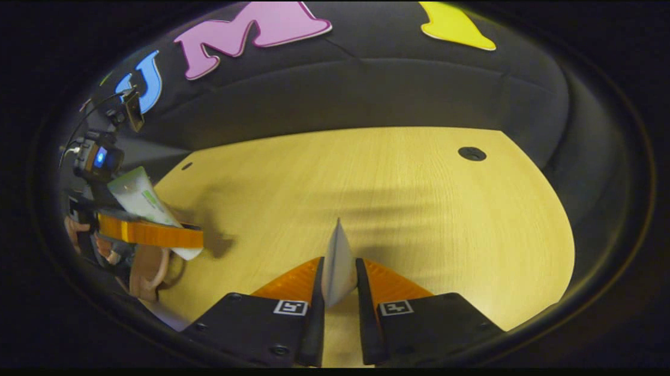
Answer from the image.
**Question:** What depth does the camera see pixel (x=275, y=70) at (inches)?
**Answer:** Roughly 11.8 in.

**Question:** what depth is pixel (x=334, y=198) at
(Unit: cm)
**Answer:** Estimated at 25.6 cm.

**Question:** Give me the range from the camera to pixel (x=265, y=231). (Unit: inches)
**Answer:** Close to 9.1 in.

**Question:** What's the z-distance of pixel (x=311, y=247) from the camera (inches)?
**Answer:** Around 8.0 in.

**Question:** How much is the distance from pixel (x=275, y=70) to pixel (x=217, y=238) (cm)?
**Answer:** ~40.4 cm

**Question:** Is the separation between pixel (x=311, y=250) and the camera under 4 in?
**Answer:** Nope

